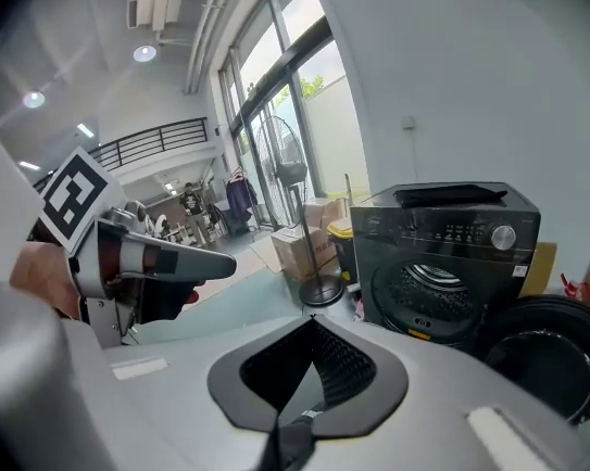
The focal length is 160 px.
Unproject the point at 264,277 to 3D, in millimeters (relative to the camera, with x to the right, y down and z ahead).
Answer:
(-355, 479, 1864)

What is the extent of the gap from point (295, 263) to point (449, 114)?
5.238ft

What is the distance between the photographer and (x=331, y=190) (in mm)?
1937

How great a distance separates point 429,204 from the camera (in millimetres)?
355

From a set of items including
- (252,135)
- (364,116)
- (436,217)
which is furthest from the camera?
(252,135)

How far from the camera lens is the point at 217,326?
1.31 m

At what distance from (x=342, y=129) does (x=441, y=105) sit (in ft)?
3.37

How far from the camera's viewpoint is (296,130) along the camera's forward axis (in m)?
1.99

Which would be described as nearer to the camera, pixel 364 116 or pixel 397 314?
pixel 397 314

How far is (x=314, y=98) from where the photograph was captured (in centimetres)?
157.8

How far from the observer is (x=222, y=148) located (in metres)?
3.64

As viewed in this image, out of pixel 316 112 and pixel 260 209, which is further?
pixel 260 209

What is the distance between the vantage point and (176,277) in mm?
118

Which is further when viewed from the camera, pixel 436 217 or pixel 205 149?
pixel 205 149

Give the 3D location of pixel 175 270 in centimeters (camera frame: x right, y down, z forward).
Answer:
(-9.6, 2.8, 11.8)

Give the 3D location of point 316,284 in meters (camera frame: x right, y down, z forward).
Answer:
(0.187, 0.440, 1.412)

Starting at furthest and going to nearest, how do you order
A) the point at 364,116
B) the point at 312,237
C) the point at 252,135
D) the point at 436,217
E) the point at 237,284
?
1. the point at 252,135
2. the point at 237,284
3. the point at 312,237
4. the point at 364,116
5. the point at 436,217

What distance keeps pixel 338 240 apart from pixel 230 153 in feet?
11.96

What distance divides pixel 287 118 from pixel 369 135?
1498 millimetres

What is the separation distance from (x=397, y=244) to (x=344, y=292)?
922 millimetres

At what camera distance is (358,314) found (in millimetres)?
907

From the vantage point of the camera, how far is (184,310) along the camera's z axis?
5.293 ft

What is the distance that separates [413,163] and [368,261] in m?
0.81
